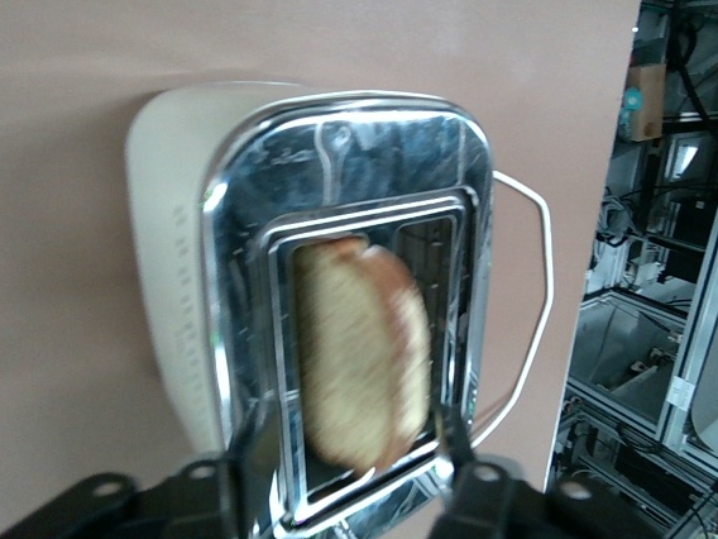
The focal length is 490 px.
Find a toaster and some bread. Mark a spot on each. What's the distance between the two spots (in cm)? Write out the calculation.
Toaster: pixel (176, 275), depth ≈ 21.7 cm
Bread: pixel (362, 354), depth ≈ 20.7 cm
Offset in the image plane ≈ 9.0 cm
Depth offset = 21.7 - 20.7 = 1.0 cm
Straight-line distance = √(offset in the image plane² + depth offset²) = √(9.0² + 1.0²) = 9.1 cm
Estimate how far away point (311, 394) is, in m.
0.224
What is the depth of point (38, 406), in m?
0.318
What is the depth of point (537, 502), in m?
0.110
